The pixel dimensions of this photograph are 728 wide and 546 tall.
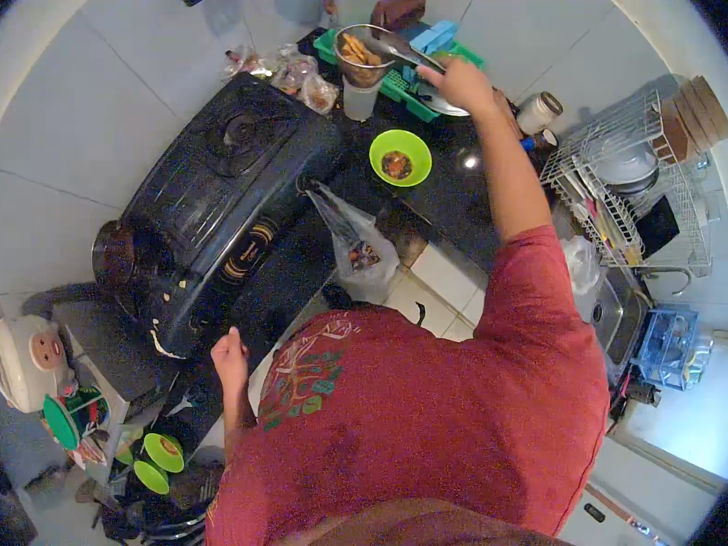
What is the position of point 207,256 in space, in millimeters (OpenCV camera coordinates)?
(-344, -36, 548)

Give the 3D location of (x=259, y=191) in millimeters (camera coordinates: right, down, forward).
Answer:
(-233, -182, 577)

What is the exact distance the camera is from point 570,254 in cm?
66.9

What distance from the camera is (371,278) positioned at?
2.404ft

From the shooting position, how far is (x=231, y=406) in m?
0.42

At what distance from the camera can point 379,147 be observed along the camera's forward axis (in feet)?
2.20

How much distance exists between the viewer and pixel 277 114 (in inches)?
23.44

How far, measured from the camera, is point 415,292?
1581 mm

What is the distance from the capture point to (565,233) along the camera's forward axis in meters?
0.72

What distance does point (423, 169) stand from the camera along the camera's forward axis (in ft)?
2.23

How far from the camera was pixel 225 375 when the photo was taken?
1.424ft

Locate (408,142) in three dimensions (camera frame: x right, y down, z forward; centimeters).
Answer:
(11.9, -34.1, 67.0)
